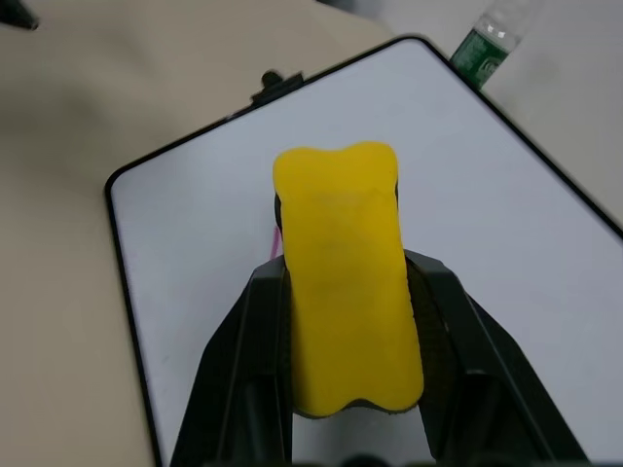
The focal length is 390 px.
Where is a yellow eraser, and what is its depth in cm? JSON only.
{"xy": [355, 347], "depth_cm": 7.9}
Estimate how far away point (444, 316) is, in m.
0.069
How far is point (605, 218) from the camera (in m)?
0.136
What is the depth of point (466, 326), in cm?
6.7
